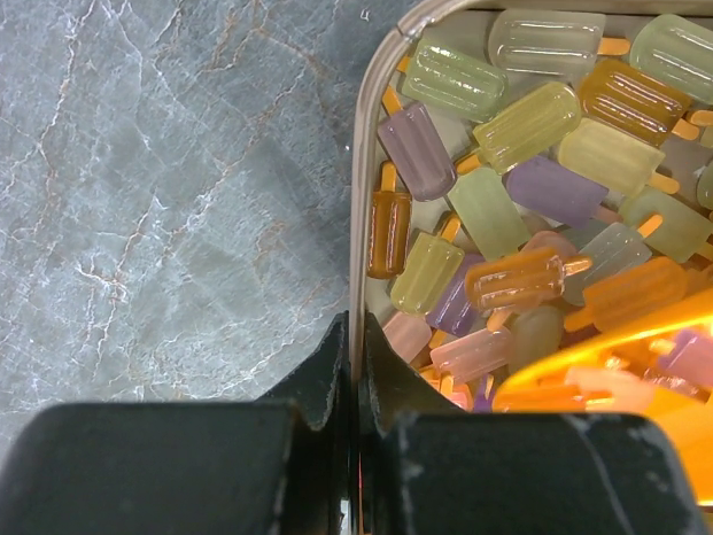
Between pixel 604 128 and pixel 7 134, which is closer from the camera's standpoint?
pixel 604 128

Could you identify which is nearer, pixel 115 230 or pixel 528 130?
pixel 528 130

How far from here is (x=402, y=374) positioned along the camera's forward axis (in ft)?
0.307

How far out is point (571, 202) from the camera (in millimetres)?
134

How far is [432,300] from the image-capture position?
0.145 meters

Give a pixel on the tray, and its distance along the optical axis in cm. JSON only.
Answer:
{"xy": [357, 196], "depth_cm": 12.8}

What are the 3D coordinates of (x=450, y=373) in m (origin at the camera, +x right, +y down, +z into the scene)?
(0.032, 0.036, 0.153)

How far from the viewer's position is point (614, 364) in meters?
0.135

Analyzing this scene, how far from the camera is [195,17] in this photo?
0.446ft

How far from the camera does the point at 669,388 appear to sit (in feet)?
0.442

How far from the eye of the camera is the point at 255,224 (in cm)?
16.3

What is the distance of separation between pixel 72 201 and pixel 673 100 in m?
0.200

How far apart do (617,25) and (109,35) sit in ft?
0.492

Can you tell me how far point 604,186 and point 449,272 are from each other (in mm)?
52

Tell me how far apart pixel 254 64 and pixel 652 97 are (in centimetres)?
11.6

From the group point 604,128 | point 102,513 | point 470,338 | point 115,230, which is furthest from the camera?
point 115,230

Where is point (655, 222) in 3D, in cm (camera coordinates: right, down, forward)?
(9.1, -1.4, 13.5)

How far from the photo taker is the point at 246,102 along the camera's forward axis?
14.5cm
